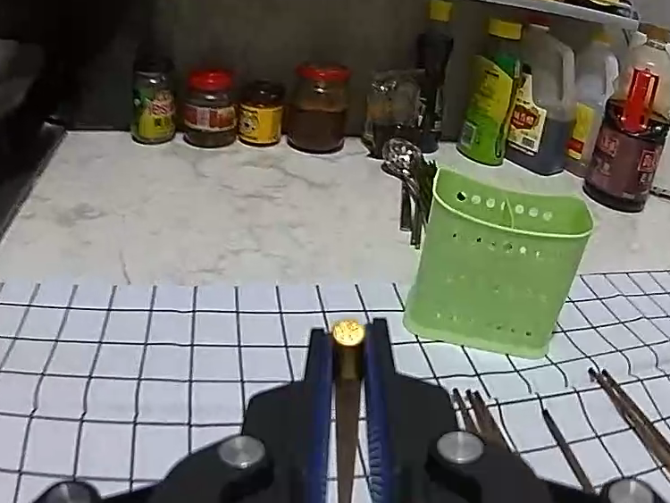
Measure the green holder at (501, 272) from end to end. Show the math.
True span ≈ 15.1 cm
Edge pixels: (481, 349), (514, 191)
Span in the image = √((514 − 481)² + (349 − 191)²) = 161 px
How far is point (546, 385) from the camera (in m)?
0.442
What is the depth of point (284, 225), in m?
0.650
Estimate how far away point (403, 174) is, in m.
0.813
